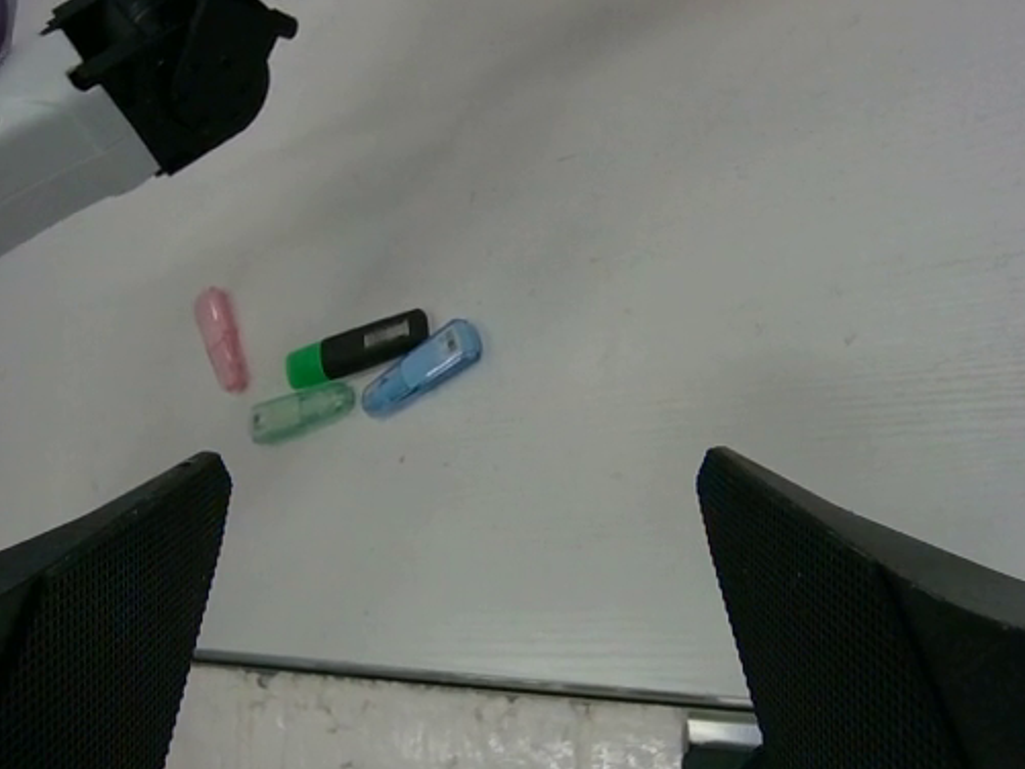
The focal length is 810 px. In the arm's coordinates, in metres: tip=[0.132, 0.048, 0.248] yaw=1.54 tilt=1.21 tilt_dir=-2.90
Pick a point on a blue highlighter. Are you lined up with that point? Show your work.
Blue highlighter: pixel (451, 348)
Spot straight below the gripper: (803, 512)
Gap right in the image ≈ -0.175 m
Gap up in the image ≈ 0.095 m
Image right, in the arm's axes = (cos(yaw), sin(yaw)) = (cos(1.54), sin(1.54)) = (0.031, 1.000)
Image up, in the arm's axes = (-sin(yaw), cos(yaw)) = (-1.000, 0.031)
Move = gap right * image right + gap up * image up = -0.175 * (0.031, 1.000) + 0.095 * (-1.000, 0.031) = (-0.100, -0.172) m
Target = tip + move = (0.132, 0.048) + (-0.100, -0.172) = (0.032, -0.124) m
Length of the move = sqrt((-0.100)^2 + (-0.172)^2) = 0.199 m
Lined up (within 0.02 m)? 0.199 >= 0.02, so no
